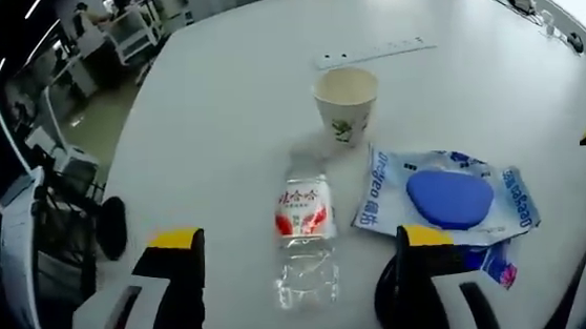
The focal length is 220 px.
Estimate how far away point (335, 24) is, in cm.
51.2
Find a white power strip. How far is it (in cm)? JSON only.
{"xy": [332, 58], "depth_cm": 40.9}
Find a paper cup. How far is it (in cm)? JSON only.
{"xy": [343, 91], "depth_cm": 26.3}
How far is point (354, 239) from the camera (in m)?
0.201
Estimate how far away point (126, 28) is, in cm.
164.4
